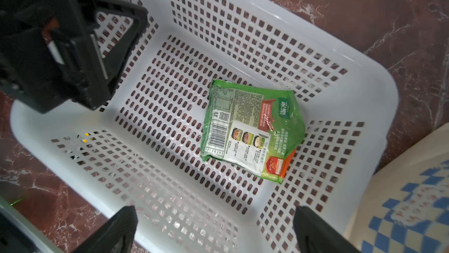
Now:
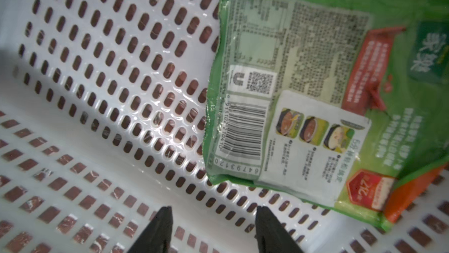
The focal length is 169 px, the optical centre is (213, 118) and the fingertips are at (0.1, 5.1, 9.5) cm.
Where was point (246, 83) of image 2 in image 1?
[219, 116]
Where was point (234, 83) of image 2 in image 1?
[214, 115]
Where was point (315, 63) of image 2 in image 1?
[245, 110]
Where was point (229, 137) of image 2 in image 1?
[212, 138]
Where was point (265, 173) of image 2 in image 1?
[226, 155]
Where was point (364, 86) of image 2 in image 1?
[265, 120]
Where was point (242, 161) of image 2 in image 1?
[216, 148]
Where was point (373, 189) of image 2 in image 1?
[275, 165]
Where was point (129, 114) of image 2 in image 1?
[165, 135]
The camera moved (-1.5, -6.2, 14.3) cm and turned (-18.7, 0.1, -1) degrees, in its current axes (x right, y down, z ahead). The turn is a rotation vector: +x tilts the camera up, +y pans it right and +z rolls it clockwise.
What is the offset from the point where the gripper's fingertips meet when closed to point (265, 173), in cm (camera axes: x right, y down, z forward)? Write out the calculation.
Match in image 1: (226, 155)
Lens distortion: small
Without the rotation = (226, 155) rotated by (18.7, -0.1, 1) degrees = (225, 99)
Disparity in y = 99 - 173 = -74 px
Pixels from centre = 99 - 118 = -19 px
Depth = (focal length · move down - pixels from centre · move ahead) / disparity = (169 · (-6.2) - (-19) · 14.3) / (-74) = (-1047.8 - (-271.7)) / (-74) = -776.1 / (-74) = 10.5 cm
Right of the camera ≈ 3.3 cm
Down from the camera ≈ 3.2 cm
From the fingertips = (right, down, depth) - fingertips = (3.3, 3.2, 10.5) - (0.1, 5.1, 9.5) = (3.2, -1.9, 1.0) cm
Would the fingertips close on that exact spot? no
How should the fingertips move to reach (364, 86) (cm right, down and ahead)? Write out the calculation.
Match in image 1: (265, 120)
Lens distortion: small
Without the rotation = (265, 120) rotated by (18.7, -0.1, 1) degrees = (268, 64)
Disparity in x = 268 - 364 = -96 px
Pixels from centre = 268 - 213 = 55 px
Depth = (focal length · move right - pixels from centre · move ahead) / disparity = (169 · (-1.5) - 55 · 14.3) / (-96) = (-253.5 - 786.5) / (-96) = -1040 / (-96) = 10.8 cm
Right of the camera ≈ 9.7 cm
Down from the camera ≈ -1.9 cm
From the fingertips = (right, down, depth) - fingertips = (9.7, -1.9, 10.8) - (0.1, 5.1, 9.5) = (9.6, -7.0, 1.3) cm
Would the fingertips close on that exact spot? no
